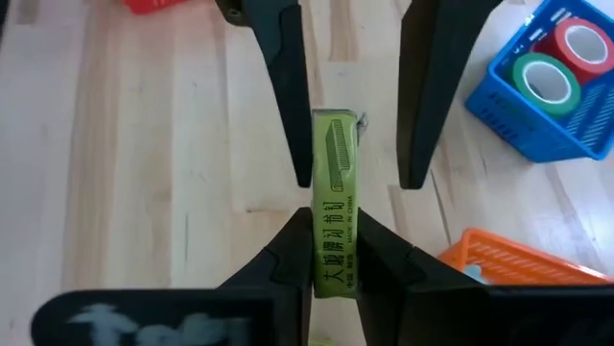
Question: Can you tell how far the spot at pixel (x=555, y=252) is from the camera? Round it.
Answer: about 27 centimetres

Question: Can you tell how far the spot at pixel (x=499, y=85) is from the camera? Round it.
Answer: about 26 centimetres

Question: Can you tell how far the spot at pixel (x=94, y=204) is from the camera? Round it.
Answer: about 23 centimetres

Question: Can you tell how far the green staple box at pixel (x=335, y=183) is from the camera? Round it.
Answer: about 8 centimetres

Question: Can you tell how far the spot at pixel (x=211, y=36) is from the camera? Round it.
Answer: about 30 centimetres

